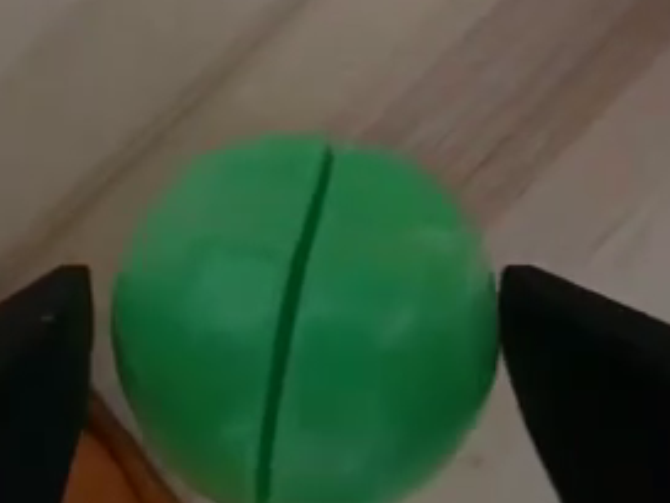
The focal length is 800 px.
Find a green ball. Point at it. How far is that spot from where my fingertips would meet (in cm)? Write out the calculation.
Where the fingertips would meet: at (299, 311), depth: about 11.0 cm
Green ball: at (300, 325), depth: about 8.6 cm
Ahead = object depth - fingertip depth = 8.6 - 11.0 = -2.4 cm
Right of the fingertips: about -0.2 cm
Down from the fingertips: about -0.3 cm
Straight-line distance = sqrt(ahead^2 + right^2 + down^2) = sqrt((-2.4)^2 + (-0.2)^2 + (-0.3)^2) = 2.4 cm
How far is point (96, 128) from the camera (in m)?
0.121
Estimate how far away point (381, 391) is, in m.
0.087
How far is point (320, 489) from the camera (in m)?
0.089
